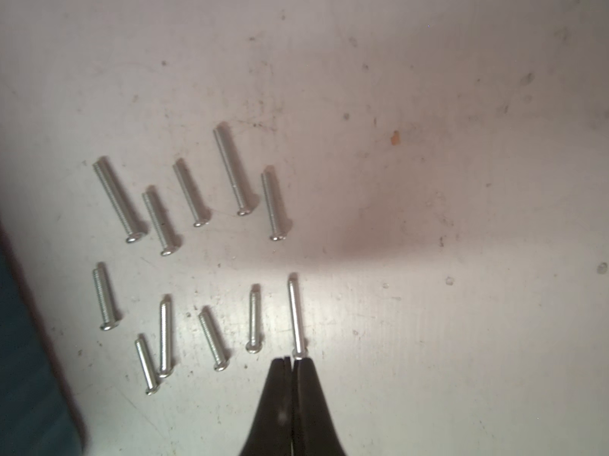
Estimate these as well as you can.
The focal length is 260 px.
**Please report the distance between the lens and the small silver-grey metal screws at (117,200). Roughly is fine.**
Approx. 13 cm

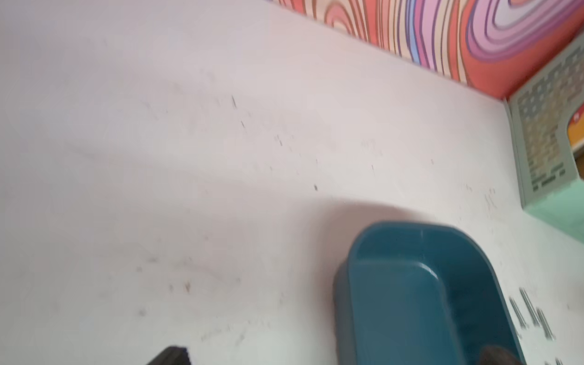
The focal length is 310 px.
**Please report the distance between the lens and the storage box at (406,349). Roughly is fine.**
Approx. 29 cm

